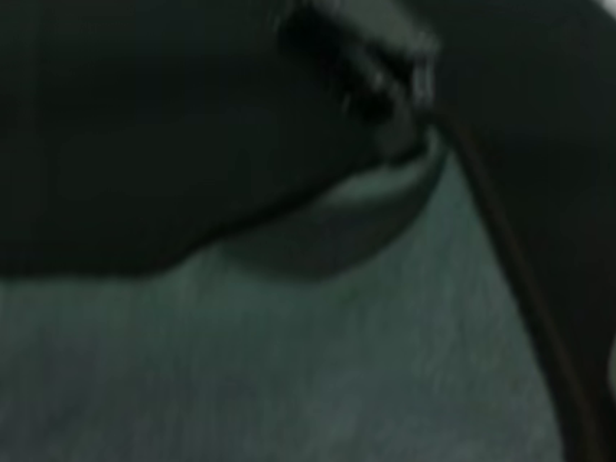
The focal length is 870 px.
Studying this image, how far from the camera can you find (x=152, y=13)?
76.4 cm

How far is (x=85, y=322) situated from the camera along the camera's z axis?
16.57 inches

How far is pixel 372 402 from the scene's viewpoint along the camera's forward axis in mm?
393

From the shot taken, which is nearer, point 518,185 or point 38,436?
point 38,436

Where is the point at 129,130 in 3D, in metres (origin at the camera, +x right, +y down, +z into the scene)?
(-0.118, -0.067, 0.581)

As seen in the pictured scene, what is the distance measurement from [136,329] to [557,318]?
218mm

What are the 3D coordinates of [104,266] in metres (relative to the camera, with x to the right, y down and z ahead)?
(-0.106, 0.018, 0.459)

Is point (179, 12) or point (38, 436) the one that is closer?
point (38, 436)

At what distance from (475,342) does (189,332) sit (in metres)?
0.140

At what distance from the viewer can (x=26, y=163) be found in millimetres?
533

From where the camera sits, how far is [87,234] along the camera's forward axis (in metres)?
0.481

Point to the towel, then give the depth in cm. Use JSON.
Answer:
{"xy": [220, 412], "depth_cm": 38.1}

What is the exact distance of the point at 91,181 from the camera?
0.525 metres

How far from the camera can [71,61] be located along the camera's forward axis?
656mm

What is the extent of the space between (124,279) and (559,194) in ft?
0.968

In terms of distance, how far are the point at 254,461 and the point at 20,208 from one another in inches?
8.70

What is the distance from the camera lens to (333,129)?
24.26 inches

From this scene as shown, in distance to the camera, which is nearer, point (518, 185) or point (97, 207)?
point (97, 207)
